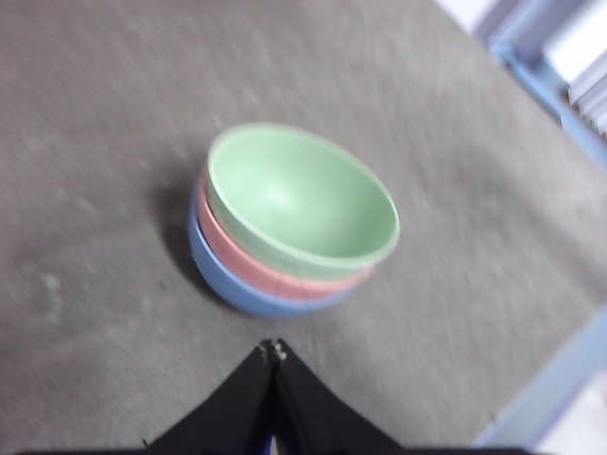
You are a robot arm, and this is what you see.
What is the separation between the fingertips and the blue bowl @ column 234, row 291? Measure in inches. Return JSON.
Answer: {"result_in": 8.7}
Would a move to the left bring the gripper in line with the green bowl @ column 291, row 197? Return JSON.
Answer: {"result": false}
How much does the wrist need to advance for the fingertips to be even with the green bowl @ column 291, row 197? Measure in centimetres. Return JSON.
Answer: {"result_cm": 33.6}
